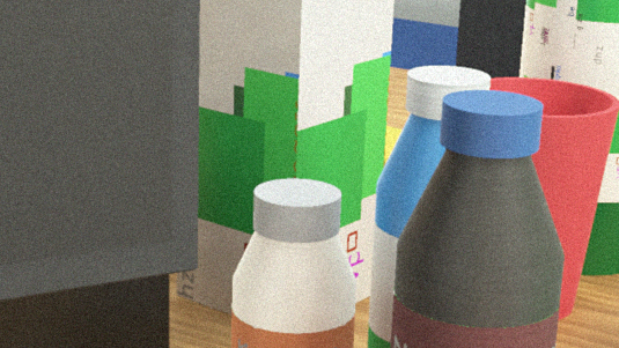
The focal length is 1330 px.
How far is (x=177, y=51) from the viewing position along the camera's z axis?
1.311 ft

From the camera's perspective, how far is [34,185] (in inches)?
15.33

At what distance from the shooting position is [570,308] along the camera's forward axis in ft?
2.08

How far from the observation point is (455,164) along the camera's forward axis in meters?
0.40

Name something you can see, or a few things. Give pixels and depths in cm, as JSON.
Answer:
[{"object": "bottle", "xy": [474, 313], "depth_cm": 39.1}]

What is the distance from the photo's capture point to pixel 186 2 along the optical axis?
396 mm

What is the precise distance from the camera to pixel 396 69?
1.11 metres

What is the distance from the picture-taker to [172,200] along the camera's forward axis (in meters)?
0.41

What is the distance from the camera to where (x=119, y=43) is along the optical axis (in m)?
0.39
